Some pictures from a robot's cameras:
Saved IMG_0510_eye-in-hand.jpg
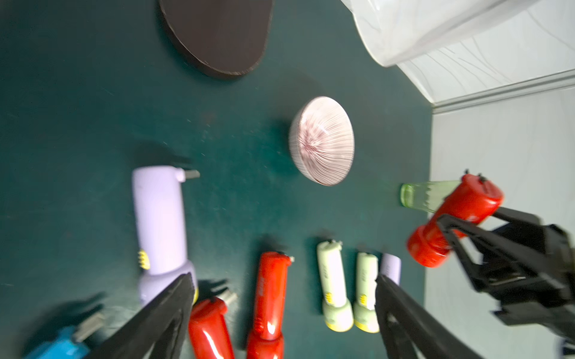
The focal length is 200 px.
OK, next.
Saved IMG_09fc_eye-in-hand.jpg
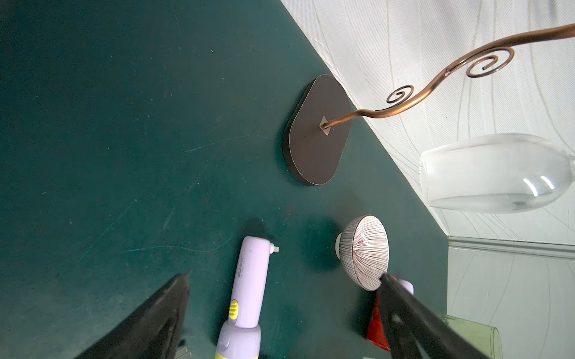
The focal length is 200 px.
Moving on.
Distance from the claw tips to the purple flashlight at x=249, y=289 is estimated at 15.1 centimetres.
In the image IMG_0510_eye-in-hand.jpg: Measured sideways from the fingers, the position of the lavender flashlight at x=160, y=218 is 10.6 centimetres left.
